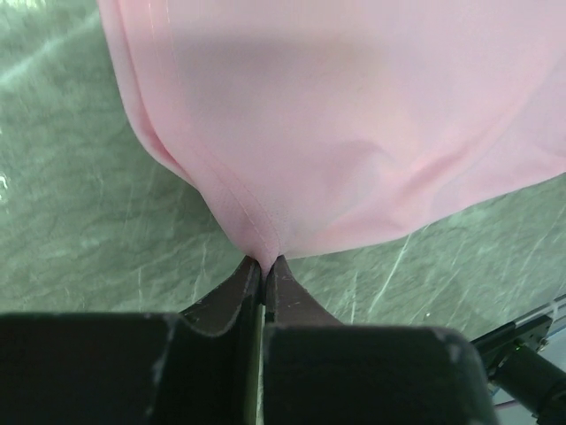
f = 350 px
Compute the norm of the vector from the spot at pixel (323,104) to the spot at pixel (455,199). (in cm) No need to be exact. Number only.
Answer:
15
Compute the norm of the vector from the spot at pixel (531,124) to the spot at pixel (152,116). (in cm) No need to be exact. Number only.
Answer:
28
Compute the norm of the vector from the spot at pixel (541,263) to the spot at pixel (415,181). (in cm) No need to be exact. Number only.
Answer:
29
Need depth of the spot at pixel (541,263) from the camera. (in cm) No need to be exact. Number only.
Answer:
41
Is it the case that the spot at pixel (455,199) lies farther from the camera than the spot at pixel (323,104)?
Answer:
Yep.
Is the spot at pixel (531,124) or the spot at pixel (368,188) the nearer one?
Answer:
spot at pixel (368,188)
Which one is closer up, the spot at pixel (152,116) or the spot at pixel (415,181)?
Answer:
spot at pixel (152,116)
